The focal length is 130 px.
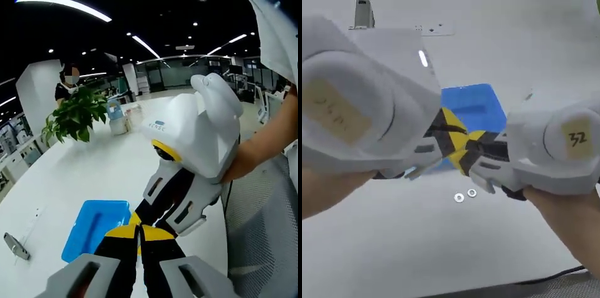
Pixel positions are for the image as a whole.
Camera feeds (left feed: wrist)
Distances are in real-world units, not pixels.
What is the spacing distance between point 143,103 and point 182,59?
16.360 feet

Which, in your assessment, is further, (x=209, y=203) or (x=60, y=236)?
(x=60, y=236)

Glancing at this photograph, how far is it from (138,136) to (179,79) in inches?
216.49

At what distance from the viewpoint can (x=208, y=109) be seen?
7.7cm

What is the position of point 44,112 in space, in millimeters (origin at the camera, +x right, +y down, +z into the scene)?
(-2283, -871, 2118)

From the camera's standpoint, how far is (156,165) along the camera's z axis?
0.430 m

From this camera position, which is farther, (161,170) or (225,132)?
(161,170)

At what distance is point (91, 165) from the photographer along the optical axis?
20.01 inches

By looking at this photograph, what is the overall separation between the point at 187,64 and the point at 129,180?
599.4 centimetres

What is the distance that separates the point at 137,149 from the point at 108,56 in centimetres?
176.4

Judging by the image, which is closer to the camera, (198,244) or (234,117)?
(234,117)

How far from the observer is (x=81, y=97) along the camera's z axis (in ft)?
1.797

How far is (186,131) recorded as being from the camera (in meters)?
0.078

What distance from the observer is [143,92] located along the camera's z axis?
5.347 meters

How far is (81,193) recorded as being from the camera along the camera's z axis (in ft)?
1.236

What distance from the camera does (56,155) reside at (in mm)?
706

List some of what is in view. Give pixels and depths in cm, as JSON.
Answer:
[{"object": "potted plant", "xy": [74, 115], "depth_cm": 48.7}]

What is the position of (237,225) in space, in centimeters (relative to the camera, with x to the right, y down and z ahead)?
(19.4, 15.7, 19.7)
